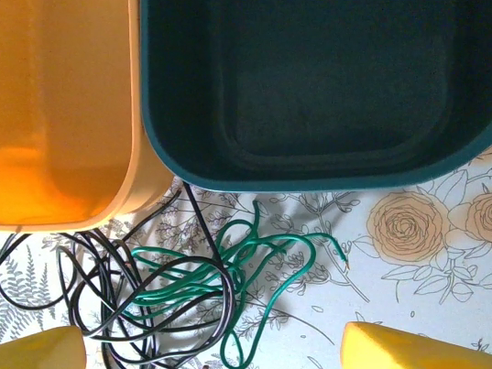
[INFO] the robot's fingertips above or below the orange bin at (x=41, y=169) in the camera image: below
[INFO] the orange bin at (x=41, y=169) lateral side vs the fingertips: left
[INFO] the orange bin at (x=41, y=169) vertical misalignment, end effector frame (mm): down by 29
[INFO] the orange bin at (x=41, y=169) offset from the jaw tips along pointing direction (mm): 221
